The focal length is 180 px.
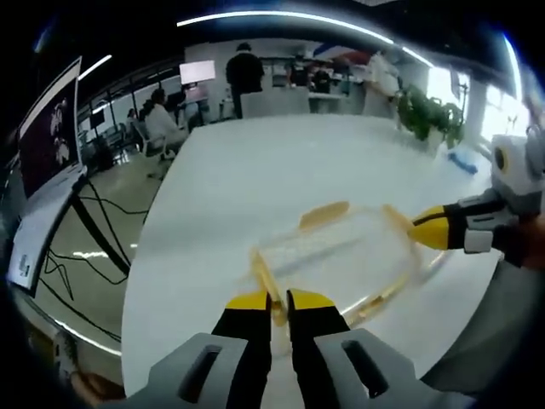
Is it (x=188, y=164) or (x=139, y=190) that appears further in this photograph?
(x=139, y=190)

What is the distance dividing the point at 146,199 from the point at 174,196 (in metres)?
1.99

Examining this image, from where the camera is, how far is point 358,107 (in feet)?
8.45

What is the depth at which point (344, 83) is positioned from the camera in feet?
10.24

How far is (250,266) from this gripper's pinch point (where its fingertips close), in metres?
0.12

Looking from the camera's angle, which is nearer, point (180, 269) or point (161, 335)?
point (161, 335)

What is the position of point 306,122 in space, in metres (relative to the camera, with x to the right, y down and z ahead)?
(0.153, -0.439, 0.870)

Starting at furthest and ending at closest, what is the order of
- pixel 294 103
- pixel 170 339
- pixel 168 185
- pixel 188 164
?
pixel 294 103, pixel 188 164, pixel 168 185, pixel 170 339

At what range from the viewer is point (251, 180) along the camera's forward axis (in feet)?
1.35

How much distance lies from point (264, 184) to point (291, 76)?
3.61 meters

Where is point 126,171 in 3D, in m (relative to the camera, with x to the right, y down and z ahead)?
(-2.935, -0.668, 2.556)

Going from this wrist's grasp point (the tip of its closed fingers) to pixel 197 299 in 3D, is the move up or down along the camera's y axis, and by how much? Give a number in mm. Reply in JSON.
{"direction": "down", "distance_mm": 69}

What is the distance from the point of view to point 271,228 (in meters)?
0.29

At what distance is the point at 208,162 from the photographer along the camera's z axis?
0.52m

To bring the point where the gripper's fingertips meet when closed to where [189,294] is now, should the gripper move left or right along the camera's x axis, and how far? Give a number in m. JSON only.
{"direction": "left", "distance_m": 0.114}

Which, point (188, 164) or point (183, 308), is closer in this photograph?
point (183, 308)

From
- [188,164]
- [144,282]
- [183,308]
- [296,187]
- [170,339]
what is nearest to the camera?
[170,339]

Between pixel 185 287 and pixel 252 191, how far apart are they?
23.3 centimetres

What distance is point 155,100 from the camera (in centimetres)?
132.8

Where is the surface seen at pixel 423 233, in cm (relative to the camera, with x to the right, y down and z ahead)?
(16.9, 3.1, 15.8)

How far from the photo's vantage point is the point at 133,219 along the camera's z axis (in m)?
1.58

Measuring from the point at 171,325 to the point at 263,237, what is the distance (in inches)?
7.41

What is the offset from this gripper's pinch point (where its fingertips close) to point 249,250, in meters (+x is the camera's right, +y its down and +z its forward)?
(-0.038, 0.013, 0.132)

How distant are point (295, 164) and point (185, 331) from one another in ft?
1.41

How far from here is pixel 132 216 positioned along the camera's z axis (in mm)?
1631

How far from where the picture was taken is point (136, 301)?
6.98 inches

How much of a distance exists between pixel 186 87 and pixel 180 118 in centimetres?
121.9
